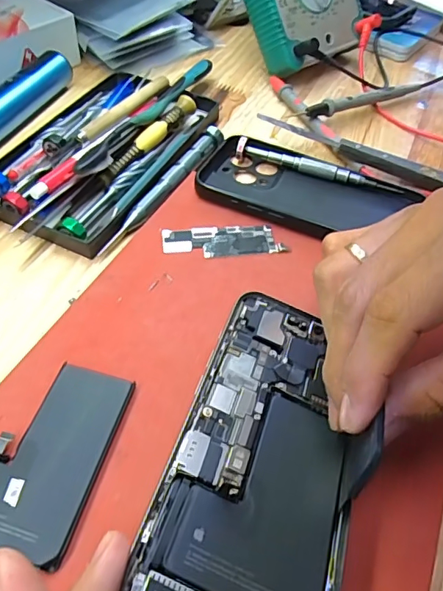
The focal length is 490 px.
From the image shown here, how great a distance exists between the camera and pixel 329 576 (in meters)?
0.18

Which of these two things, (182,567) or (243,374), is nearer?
(182,567)

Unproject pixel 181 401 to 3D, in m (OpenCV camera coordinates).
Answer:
(-0.019, 0.047, 0.229)

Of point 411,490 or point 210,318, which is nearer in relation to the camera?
point 411,490

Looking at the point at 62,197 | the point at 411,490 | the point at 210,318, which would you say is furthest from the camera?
the point at 62,197

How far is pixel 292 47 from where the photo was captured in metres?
0.39

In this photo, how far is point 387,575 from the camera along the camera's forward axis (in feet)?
0.63

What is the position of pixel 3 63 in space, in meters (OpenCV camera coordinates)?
(-0.172, -0.182, 0.364)

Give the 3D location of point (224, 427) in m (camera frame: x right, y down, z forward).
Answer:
(0.001, 0.052, 0.200)

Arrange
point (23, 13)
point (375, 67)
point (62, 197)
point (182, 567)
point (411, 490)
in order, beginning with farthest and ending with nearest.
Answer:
point (375, 67), point (23, 13), point (62, 197), point (411, 490), point (182, 567)

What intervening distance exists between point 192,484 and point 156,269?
0.13 metres

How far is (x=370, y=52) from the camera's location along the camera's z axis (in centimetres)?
46.3

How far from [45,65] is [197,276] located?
233 mm

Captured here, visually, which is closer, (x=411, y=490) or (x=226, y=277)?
(x=411, y=490)

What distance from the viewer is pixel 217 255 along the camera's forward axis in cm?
28.4

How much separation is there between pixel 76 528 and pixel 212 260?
0.484 ft

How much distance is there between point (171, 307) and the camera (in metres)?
0.26

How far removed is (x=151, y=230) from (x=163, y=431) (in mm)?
124

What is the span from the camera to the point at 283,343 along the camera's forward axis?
231 millimetres

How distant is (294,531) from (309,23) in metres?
0.38

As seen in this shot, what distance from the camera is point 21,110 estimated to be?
1.143 feet

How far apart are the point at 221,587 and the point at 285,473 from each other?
0.04m

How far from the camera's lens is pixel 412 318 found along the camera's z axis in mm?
161
